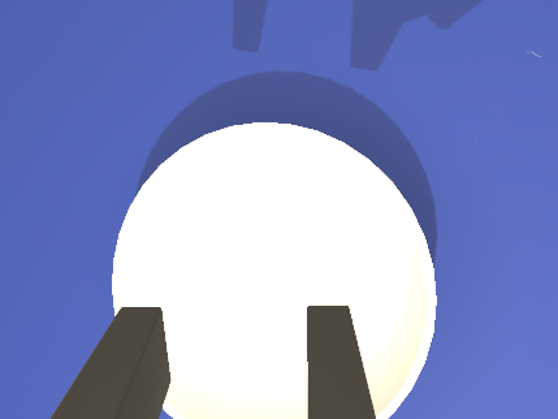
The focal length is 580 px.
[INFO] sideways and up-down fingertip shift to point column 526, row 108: right 96 mm and up 27 mm
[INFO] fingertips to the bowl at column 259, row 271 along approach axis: 106 mm
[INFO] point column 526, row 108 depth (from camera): 213 mm
